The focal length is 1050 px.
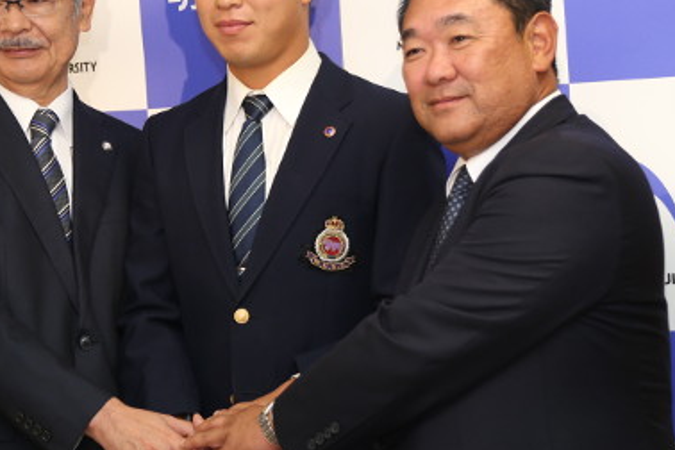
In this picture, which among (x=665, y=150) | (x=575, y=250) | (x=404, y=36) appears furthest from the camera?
(x=665, y=150)

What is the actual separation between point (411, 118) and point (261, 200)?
0.36 metres

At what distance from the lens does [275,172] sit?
2.19m

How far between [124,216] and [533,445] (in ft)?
3.54

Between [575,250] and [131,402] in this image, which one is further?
[131,402]

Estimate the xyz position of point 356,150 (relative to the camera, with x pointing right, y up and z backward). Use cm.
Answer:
(4, 15, -217)

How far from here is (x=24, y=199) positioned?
221 centimetres

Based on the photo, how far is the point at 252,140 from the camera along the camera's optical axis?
2235 mm

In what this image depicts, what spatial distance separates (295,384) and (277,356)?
319 mm

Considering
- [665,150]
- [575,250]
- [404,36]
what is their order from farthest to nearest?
[665,150] > [404,36] > [575,250]

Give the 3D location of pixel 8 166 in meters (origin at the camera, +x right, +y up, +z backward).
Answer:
(-0.71, 0.12, -2.22)

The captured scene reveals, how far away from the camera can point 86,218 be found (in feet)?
7.48

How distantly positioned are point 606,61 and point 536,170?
1017 mm

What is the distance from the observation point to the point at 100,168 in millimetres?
2351

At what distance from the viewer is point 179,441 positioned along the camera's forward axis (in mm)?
2113

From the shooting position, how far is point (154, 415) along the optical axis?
2128mm

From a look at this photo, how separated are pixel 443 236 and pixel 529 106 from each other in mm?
286

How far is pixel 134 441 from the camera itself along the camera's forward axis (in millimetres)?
2075

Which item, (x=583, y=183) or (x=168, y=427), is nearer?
(x=583, y=183)

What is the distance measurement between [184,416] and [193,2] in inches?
45.4

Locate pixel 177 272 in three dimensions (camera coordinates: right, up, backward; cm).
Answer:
(-34, -10, -223)

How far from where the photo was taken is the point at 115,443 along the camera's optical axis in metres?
2.08

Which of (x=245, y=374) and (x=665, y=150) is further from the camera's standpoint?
(x=665, y=150)
